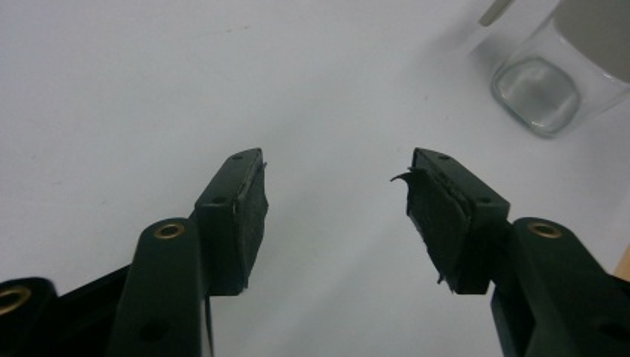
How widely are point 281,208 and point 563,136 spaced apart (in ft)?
0.763

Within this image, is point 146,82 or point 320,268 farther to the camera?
point 146,82

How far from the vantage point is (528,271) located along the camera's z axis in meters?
0.062

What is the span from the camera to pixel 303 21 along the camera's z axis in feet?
0.884

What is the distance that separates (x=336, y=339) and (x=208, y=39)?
233 millimetres

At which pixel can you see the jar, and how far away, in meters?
(549, 78), 0.226 meters

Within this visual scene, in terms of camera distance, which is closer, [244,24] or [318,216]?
[318,216]

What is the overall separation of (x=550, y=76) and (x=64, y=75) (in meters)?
0.342

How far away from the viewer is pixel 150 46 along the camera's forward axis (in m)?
0.243

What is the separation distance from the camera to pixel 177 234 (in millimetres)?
73

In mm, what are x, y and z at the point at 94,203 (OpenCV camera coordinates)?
(-136, 15, 197)

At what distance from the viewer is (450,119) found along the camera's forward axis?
0.821ft

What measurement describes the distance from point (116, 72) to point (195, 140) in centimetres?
8.2

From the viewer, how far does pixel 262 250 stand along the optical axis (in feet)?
0.649

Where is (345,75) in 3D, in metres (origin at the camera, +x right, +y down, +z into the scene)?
(0.024, -0.082, 0.254)

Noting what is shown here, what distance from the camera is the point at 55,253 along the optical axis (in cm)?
18.4

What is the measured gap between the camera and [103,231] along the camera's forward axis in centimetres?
19.1

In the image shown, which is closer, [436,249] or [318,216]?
[436,249]
